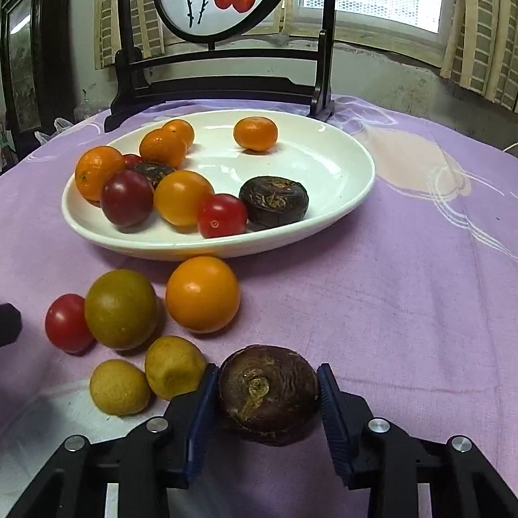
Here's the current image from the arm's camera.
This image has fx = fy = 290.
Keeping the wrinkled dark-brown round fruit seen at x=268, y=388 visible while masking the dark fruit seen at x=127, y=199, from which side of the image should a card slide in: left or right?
left
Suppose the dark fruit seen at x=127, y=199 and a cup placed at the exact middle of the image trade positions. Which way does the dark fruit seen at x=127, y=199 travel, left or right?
right
